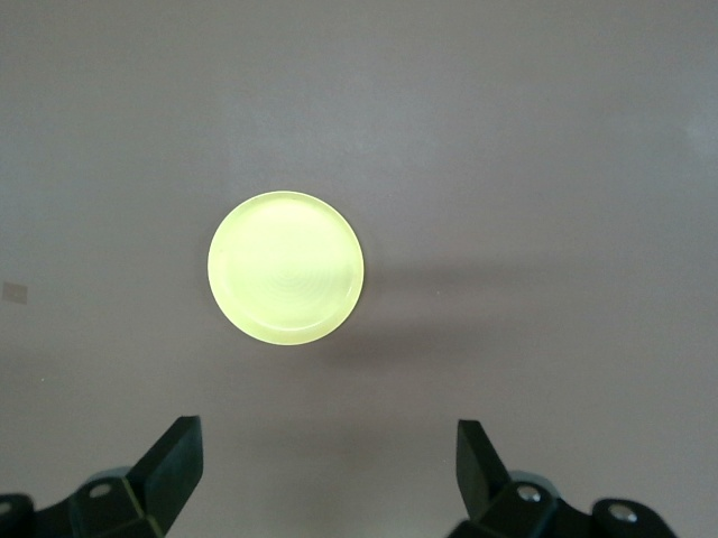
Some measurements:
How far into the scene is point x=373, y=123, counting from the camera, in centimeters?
51cm.
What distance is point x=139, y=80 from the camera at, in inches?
20in.
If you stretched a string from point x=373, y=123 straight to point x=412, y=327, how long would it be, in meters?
0.25m.
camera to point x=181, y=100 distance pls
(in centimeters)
51cm.
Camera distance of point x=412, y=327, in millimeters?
549mm.
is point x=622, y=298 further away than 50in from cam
No.
